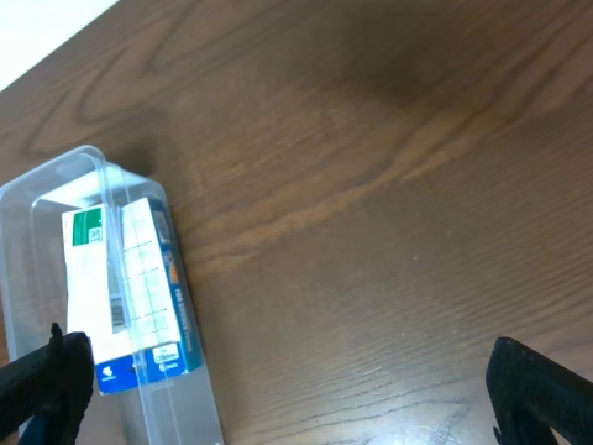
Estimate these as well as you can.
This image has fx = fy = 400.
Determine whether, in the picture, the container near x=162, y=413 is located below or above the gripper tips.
below

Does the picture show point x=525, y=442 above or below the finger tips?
below

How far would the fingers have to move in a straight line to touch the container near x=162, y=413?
~0.293 m

